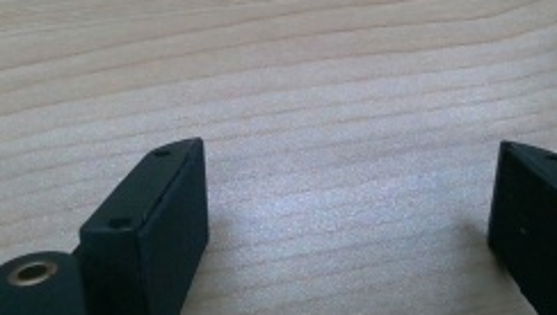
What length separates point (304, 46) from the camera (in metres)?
0.133

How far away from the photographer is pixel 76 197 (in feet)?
0.375

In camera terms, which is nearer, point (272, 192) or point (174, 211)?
point (174, 211)

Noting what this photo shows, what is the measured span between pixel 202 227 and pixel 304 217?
0.024 m

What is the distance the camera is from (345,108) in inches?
4.87

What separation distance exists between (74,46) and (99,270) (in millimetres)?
88

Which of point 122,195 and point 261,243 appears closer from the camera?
point 122,195

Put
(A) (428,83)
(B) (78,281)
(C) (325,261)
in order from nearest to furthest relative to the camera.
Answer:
(B) (78,281)
(C) (325,261)
(A) (428,83)

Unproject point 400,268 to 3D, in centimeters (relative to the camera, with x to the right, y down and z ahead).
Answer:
(2.6, 2.3, 10.4)

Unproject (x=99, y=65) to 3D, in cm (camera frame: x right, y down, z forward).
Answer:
(-4.7, -2.4, 13.2)

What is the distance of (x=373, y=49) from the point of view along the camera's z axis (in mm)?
132

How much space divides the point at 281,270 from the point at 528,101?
0.075 m

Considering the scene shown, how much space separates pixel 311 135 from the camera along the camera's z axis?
4.73 inches

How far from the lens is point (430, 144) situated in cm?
11.8

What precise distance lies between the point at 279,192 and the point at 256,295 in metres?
0.023

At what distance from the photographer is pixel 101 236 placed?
65 millimetres

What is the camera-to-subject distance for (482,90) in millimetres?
124

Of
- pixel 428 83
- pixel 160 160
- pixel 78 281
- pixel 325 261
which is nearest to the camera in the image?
pixel 78 281

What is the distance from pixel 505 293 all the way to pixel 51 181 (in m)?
0.103

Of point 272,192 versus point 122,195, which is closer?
point 122,195

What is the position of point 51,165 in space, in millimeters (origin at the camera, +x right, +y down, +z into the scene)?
(-53, 2, 118)

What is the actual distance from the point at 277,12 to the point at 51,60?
0.062m

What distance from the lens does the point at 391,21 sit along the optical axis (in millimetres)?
136
